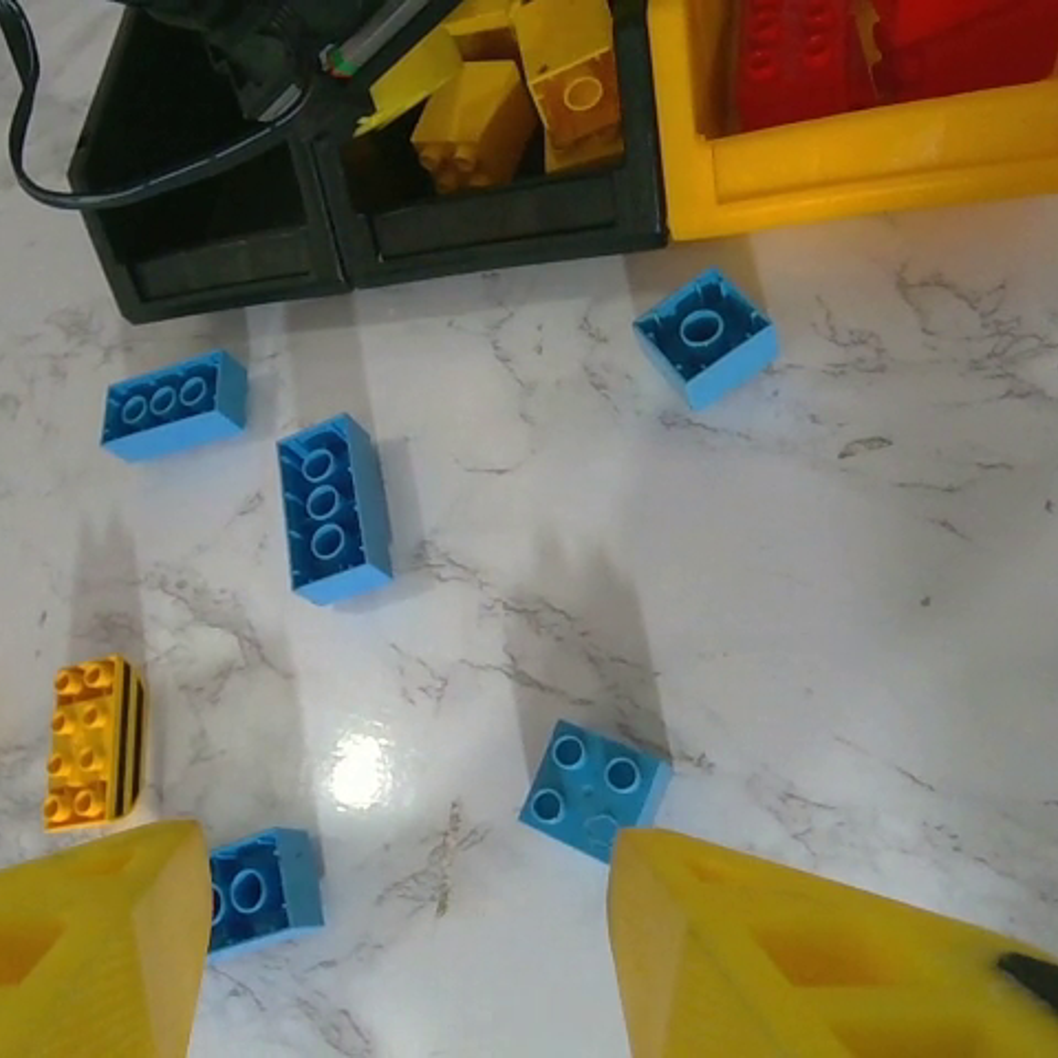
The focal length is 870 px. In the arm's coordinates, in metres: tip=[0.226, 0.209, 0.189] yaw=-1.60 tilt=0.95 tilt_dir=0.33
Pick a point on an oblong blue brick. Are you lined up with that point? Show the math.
Oblong blue brick: at (336, 508)
Where the gripper would land if lowered straight down: (697, 913)
Offset right in the picture ≈ -0.104 m
Offset up in the picture ≈ 0.133 m
Picture right, in the arm's axes = (cos(yaw), sin(yaw)) = (cos(-1.60), sin(-1.60)) = (-0.029, -1.000)
Picture up, in the arm's axes = (-sin(yaw), cos(yaw)) = (1.000, -0.029)
Move = offset right * picture right + offset up * picture up = -0.104 * (-0.029, -1.000) + 0.133 * (1.000, -0.029) = (0.136, 0.100) m
New position = tip + move = (0.226, 0.209) + (0.136, 0.100) = (0.362, 0.309) m
Distance to move = sqrt(0.136^2 + 0.100^2) = 0.169 m
Lined up (within 0.02 m)? 0.169 >= 0.02, so no
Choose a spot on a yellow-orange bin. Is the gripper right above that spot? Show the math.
Yellow-orange bin: at (891, 177)
Where the gripper would land if lowered straight down: (697, 913)
Offset right in the picture ≈ 0.086 m
Offset up in the picture ≈ 0.193 m
Picture right, in the arm's axes = (cos(yaw), sin(yaw)) = (cos(-1.60), sin(-1.60)) = (-0.029, -1.000)
Picture up, in the arm's axes = (-sin(yaw), cos(yaw)) = (1.000, -0.029)
Move = offset right * picture right + offset up * picture up = 0.086 * (-0.029, -1.000) + 0.193 * (1.000, -0.029) = (0.191, -0.092) m
New position = tip + move = (0.226, 0.209) + (0.191, -0.092) = (0.417, 0.117) m
Distance to move = sqrt(0.191^2 + (-0.092)^2) = 0.212 m
Lined up (within 0.02 m)? 0.212 >= 0.02, so no
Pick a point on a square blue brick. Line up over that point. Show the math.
Square blue brick: at (596, 787)
Where the gripper would land if lowered straight down: (697, 913)
Offset right in the picture ≈ -0.019 m
Offset up in the picture ≈ 0.031 m
Picture right, in the arm's axes = (cos(yaw), sin(yaw)) = (cos(-1.60), sin(-1.60)) = (-0.029, -1.000)
Picture up, in the arm's axes = (-sin(yaw), cos(yaw)) = (1.000, -0.029)
Move = offset right * picture right + offset up * picture up = -0.019 * (-0.029, -1.000) + 0.031 * (1.000, -0.029) = (0.032, 0.018) m
New position = tip + move = (0.226, 0.209) + (0.032, 0.018) = (0.258, 0.227) m
Distance to move = sqrt(0.032^2 + 0.018^2) = 0.037 m
Lined up before the move (within 0.02 m)? 0.037 >= 0.02, so no
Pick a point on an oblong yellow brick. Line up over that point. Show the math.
Oblong yellow brick: at (91, 739)
Where the gripper would land if lowered straight down: (697, 913)
Offset right in the picture ≈ -0.210 m
Offset up in the picture ≈ 0.060 m
Picture right, in the arm's axes = (cos(yaw), sin(yaw)) = (cos(-1.60), sin(-1.60)) = (-0.029, -1.000)
Picture up, in the arm's axes = (-sin(yaw), cos(yaw)) = (1.000, -0.029)
Move = offset right * picture right + offset up * picture up = -0.210 * (-0.029, -1.000) + 0.060 * (1.000, -0.029) = (0.066, 0.208) m
New position = tip + move = (0.226, 0.209) + (0.066, 0.208) = (0.292, 0.417) m
Distance to move = sqrt(0.066^2 + 0.208^2) = 0.218 m
Lined up before the move (within 0.02 m)? 0.218 >= 0.02, so no
